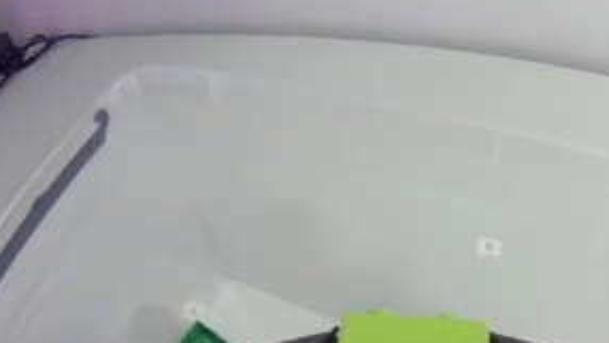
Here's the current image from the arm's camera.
> I need to know: is the spot at pixel (520, 154) over 20 in from the camera?
No
> How far back from the lens is the spot at pixel (350, 192) in inches? Digits only.
9.6
> Say the depth of the spot at pixel (167, 79). [inches] Digits only.
10.1
> Quick one: the spot at pixel (84, 43) or the spot at pixel (516, 233), which is farther out from the camera?
spot at pixel (84, 43)
> distance from camera to the spot at pixel (277, 226) in inches? Digits only.
11.5
